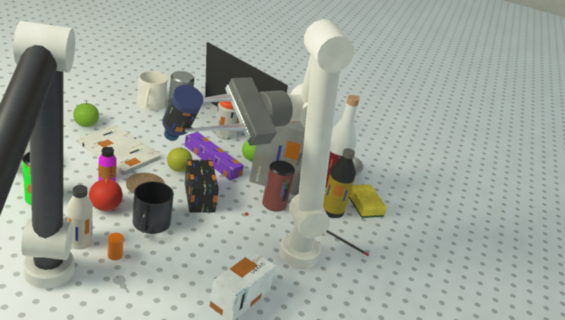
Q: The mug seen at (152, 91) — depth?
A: The mug seen at (152, 91) has a depth from the camera of 1.85 m.
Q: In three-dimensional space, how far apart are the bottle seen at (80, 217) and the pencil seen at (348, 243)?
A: The distance of the bottle seen at (80, 217) from the pencil seen at (348, 243) is about 0.64 m.
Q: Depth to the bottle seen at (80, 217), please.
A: From the look of it, the bottle seen at (80, 217) is 1.28 m from the camera.
